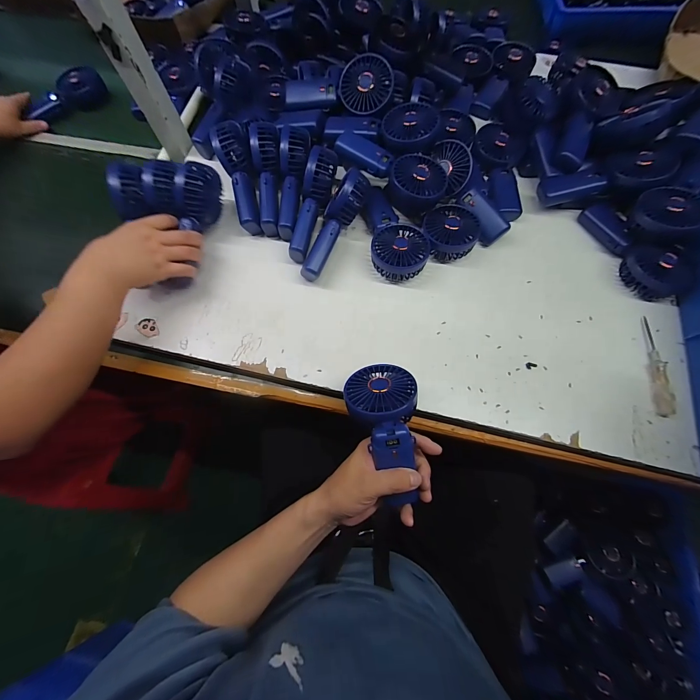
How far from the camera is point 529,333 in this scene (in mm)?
476

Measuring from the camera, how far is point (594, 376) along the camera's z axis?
17.66 inches

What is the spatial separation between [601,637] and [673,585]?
215 mm

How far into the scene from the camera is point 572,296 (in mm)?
499

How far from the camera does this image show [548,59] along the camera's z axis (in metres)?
0.71

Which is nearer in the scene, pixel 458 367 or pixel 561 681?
pixel 458 367

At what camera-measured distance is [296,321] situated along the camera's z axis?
48.2 cm

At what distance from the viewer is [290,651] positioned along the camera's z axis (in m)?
0.29

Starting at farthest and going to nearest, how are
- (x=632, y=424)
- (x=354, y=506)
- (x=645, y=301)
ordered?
(x=645, y=301) > (x=632, y=424) > (x=354, y=506)

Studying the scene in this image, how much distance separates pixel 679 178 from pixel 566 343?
30.5cm

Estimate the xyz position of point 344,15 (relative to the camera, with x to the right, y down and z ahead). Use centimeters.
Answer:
(-1.0, -66.6, 63.4)

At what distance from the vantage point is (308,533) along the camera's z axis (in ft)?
1.16

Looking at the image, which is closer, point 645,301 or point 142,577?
point 645,301

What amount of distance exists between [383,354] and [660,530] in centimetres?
79.6

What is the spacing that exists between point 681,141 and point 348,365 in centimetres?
57.9

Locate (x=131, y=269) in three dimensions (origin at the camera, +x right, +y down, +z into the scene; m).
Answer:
(-0.279, -0.102, 0.406)

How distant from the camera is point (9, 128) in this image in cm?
63.9

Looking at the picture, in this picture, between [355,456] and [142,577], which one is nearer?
[355,456]

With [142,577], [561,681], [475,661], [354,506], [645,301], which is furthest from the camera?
[142,577]

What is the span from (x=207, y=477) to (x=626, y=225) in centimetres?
127.1

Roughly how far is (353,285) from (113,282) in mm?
320

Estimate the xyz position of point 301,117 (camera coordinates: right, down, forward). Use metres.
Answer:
(-0.083, -0.394, 0.539)

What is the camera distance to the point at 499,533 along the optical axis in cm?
49.6
